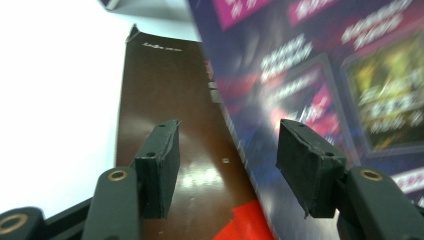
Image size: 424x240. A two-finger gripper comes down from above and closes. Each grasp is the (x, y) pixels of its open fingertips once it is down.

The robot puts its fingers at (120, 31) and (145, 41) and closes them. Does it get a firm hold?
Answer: Yes

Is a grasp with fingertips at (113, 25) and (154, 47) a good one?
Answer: Yes

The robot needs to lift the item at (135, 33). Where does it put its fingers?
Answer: [[118, 31], [145, 42]]

